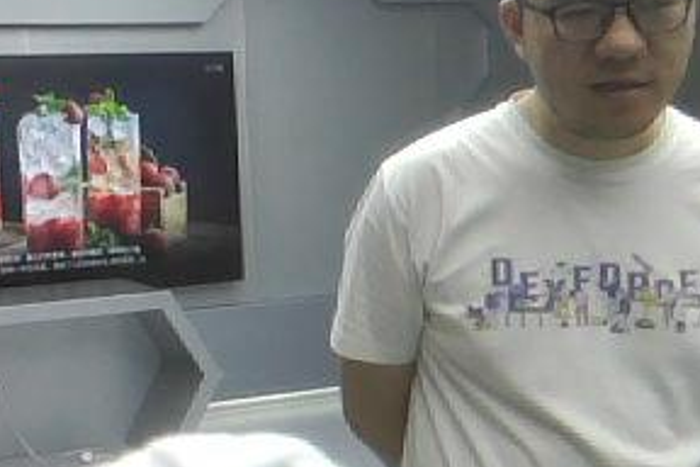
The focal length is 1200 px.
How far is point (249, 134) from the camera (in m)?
5.022
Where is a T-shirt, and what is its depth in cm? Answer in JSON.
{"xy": [582, 305], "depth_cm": 112.9}
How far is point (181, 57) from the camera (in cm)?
485.6
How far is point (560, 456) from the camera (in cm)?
113.3
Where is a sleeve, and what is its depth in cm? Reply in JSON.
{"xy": [377, 329], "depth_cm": 125.0}
